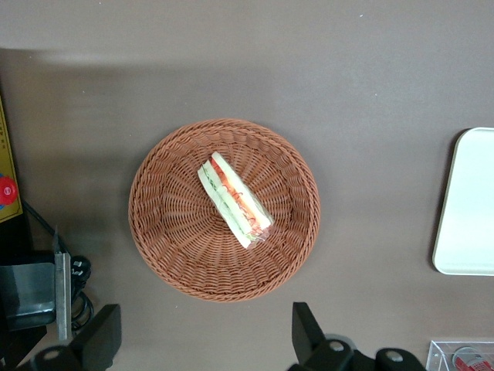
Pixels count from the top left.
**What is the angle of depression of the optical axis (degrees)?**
Roughly 78 degrees

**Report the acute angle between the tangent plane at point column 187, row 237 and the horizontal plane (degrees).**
Roughly 3 degrees

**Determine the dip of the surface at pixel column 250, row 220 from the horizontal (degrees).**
Roughly 34 degrees

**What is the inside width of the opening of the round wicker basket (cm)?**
Roughly 27.3 cm

